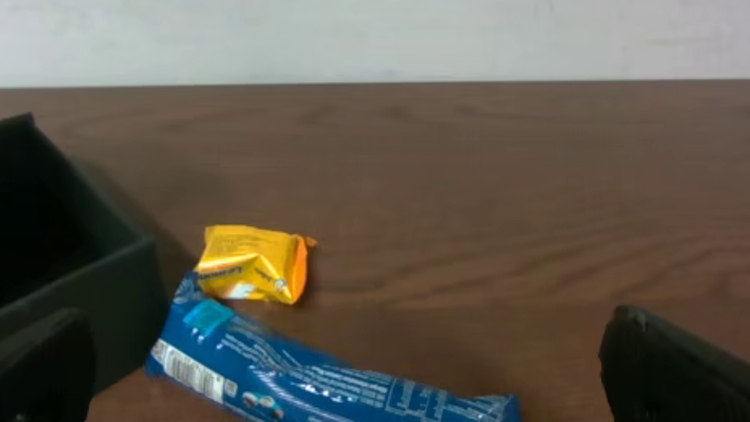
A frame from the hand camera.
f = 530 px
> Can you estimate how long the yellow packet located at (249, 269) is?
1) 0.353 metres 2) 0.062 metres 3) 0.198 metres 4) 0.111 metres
2)
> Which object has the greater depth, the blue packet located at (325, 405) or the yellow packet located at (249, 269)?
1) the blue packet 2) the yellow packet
2)
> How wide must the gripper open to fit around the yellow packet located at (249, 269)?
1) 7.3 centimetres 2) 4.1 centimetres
2)
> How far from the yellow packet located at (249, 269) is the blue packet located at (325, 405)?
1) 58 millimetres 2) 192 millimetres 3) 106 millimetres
3)
